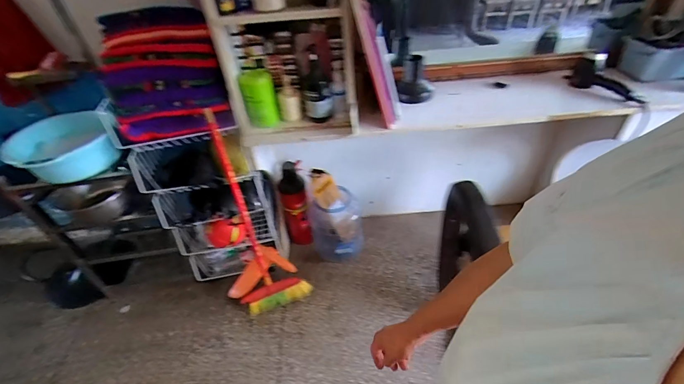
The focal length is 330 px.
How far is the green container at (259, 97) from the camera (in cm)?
109.6
